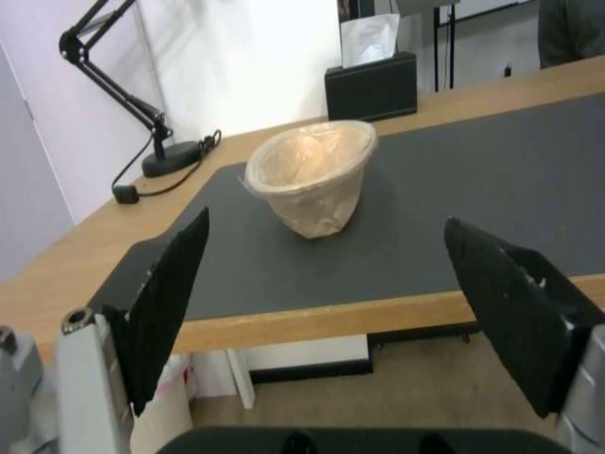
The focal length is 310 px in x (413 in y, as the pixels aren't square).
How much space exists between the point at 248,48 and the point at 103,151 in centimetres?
51.1

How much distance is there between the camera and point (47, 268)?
442 millimetres

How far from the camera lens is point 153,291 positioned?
89 mm

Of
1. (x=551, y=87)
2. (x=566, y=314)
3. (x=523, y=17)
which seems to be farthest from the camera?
(x=523, y=17)

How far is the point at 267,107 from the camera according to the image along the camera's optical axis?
85.9cm

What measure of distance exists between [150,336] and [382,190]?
1.209 feet

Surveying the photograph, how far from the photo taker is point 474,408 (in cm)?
102.3

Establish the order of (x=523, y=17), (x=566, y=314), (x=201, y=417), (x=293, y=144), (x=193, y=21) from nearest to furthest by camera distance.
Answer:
(x=566, y=314) < (x=293, y=144) < (x=193, y=21) < (x=201, y=417) < (x=523, y=17)

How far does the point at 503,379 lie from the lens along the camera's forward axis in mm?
1074

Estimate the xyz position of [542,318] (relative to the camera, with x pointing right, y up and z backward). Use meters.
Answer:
(0.061, -0.017, -0.077)

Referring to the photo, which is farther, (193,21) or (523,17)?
(523,17)

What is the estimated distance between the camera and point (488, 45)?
259.3 centimetres

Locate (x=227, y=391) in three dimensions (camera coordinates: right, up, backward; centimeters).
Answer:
(-31.6, -50.5, -127.1)

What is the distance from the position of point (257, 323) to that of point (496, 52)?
3113 mm

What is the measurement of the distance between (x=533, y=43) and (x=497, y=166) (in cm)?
291.5

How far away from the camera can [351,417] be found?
42.73 inches

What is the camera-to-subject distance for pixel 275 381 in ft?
4.135

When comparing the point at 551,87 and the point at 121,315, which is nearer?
the point at 121,315

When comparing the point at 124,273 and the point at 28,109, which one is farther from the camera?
the point at 28,109

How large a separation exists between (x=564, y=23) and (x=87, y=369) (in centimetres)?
140.9

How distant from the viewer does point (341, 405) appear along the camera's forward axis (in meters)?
1.125

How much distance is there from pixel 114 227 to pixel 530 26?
10.498 ft

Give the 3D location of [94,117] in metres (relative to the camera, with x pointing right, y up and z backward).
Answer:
(-0.616, 0.248, -0.894)
